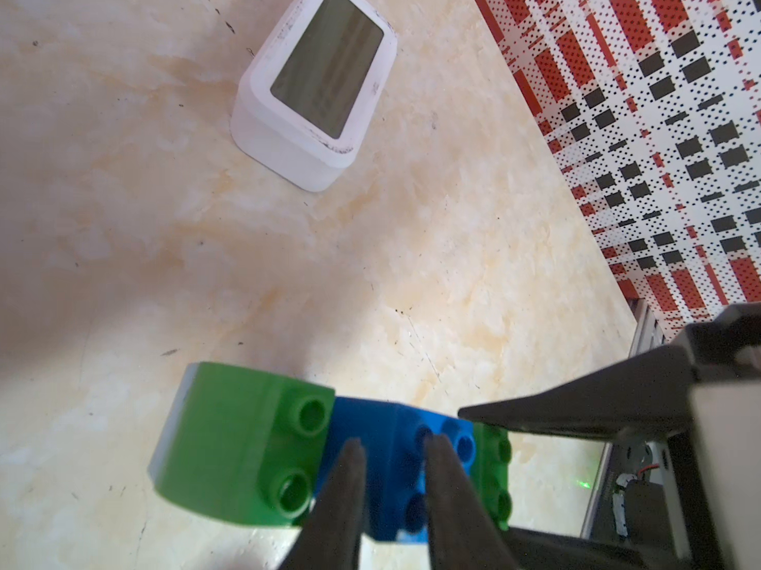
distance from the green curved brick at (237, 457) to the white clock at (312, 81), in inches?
7.8 inches
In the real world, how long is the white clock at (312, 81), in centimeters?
14.0 centimeters
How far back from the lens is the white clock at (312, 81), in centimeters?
21.5 centimeters
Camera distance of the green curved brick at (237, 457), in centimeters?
8.5 centimeters
